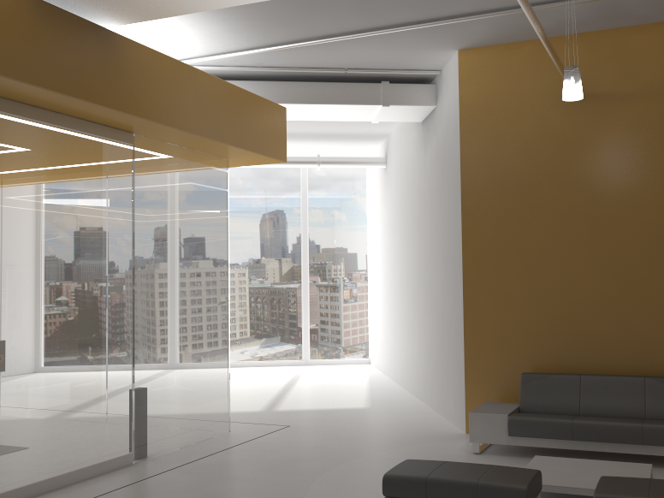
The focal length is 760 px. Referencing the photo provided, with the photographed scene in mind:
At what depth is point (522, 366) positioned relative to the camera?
8.49 meters

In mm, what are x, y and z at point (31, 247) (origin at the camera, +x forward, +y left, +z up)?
(6472, 2531, 11)

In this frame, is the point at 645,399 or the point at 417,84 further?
the point at 417,84

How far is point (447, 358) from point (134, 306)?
159 inches

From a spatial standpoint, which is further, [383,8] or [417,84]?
[417,84]

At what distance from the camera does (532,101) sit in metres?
8.56

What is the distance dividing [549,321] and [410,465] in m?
3.55

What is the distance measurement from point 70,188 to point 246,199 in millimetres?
9847

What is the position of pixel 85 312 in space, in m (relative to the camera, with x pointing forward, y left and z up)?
(7.02, 2.25, -0.58)

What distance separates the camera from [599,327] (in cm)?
815

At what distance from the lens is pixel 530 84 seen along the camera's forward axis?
28.1ft

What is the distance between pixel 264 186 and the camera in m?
16.8

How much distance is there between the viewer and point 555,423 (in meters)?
7.27

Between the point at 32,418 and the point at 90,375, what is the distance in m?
0.73

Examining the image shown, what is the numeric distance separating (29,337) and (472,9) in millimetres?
5212

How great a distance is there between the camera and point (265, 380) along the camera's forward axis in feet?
46.3

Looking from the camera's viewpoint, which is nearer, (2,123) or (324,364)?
(2,123)

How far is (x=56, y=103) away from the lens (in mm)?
6460

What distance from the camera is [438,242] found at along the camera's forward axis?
1004cm

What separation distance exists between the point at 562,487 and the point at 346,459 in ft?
7.77

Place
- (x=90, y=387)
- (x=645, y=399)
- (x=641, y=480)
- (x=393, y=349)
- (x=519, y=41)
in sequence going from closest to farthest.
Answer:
(x=641, y=480), (x=90, y=387), (x=645, y=399), (x=519, y=41), (x=393, y=349)

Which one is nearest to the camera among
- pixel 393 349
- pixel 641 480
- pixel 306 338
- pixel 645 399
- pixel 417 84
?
pixel 641 480

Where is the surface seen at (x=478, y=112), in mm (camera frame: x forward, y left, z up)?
(8819, -1715, 1595)
